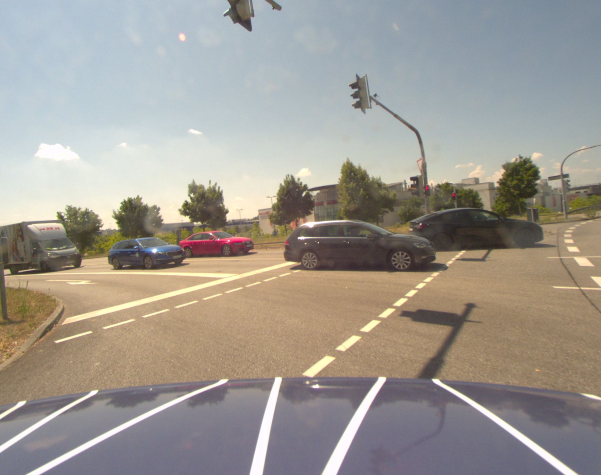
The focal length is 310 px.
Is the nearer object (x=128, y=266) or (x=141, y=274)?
(x=141, y=274)

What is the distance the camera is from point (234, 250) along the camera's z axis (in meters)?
15.7

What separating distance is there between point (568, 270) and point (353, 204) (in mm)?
25605

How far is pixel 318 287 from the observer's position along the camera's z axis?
26.2 ft

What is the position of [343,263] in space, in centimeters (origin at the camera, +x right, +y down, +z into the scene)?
(117, 72, 900)

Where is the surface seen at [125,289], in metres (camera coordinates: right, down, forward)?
(-5.62, 1.64, 9.42)

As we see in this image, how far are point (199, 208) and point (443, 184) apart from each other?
118ft

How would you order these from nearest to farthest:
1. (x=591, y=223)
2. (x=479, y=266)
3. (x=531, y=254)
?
(x=479, y=266)
(x=531, y=254)
(x=591, y=223)

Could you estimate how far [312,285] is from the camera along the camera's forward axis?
828cm

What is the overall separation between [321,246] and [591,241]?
13914 millimetres

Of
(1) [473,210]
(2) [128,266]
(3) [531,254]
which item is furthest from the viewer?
(1) [473,210]

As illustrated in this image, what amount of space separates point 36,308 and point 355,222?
30843 millimetres

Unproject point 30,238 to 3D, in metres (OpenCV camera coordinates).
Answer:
(-17.19, 0.07, 18.18)

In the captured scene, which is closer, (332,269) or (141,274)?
(332,269)

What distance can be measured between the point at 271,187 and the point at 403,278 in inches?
1345

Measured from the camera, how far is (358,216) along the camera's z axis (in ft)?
115

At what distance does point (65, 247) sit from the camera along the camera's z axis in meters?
18.7

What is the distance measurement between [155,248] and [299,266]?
8.05 metres

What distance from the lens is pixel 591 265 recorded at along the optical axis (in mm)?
9369

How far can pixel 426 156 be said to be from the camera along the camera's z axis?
16050mm

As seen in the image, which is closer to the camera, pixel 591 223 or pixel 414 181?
pixel 414 181

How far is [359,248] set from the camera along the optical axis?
8861mm

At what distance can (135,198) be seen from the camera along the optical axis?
44693 mm
